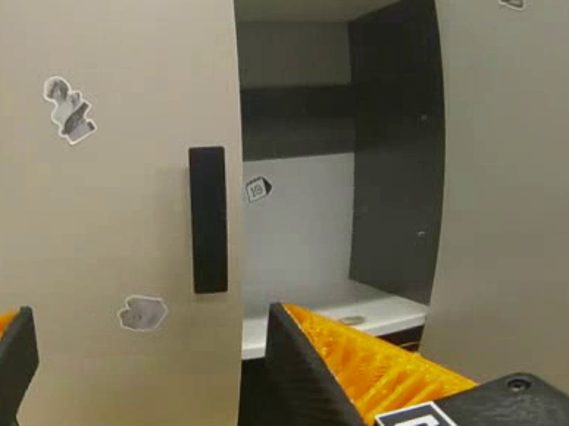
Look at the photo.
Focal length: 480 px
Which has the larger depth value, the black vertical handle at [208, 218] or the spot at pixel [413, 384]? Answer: The farther one is the black vertical handle at [208, 218].
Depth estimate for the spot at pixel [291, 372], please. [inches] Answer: Estimated at 5.5in.
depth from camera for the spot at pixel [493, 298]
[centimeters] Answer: Looks like 42.7cm.
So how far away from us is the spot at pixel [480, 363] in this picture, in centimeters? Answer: Estimated at 44.0cm.
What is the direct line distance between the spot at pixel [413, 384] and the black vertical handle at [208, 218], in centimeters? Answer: Approximately 31.0cm.
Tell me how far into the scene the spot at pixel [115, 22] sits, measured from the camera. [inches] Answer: The spot at pixel [115, 22] sits about 13.7in away.
